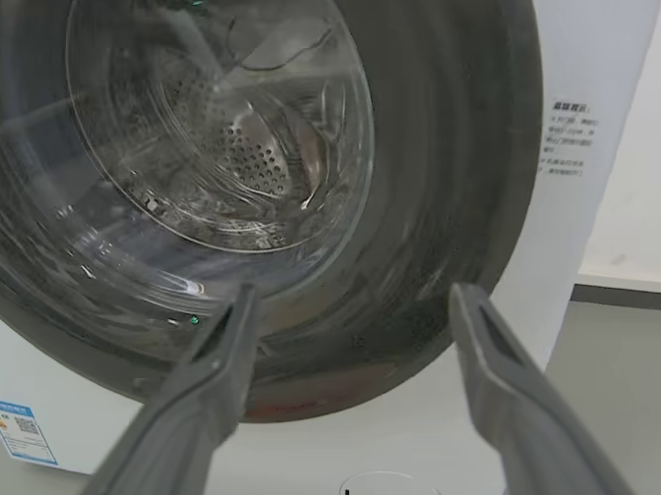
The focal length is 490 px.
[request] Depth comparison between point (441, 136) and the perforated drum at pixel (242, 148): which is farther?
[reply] It's the perforated drum at pixel (242, 148).
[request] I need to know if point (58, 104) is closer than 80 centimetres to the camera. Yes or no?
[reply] Yes.
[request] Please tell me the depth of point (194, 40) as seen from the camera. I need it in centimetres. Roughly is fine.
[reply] I'd estimate 38 centimetres.
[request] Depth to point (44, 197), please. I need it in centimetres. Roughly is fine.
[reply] Around 43 centimetres.
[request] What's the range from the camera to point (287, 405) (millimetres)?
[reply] 410 millimetres or so.
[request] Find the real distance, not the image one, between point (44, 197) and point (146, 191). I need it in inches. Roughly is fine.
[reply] Roughly 3 inches.
